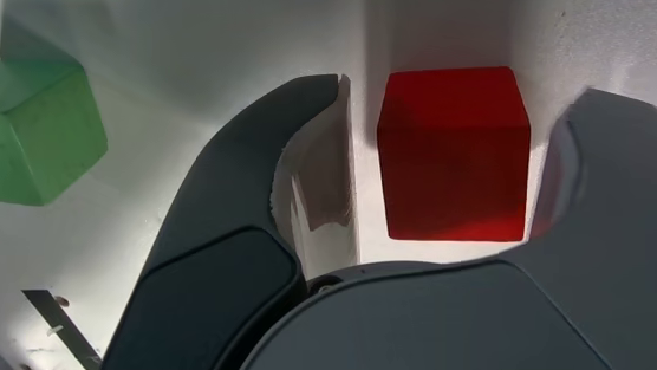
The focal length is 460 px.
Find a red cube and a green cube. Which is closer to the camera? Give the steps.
Red cube: pixel (454, 154), depth ≈ 11.9 cm
Green cube: pixel (28, 129), depth ≈ 15.6 cm
Compare the depths: 11.9 < 15.6
Answer: red cube
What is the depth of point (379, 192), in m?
0.185
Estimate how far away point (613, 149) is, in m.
0.076
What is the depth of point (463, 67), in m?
0.152
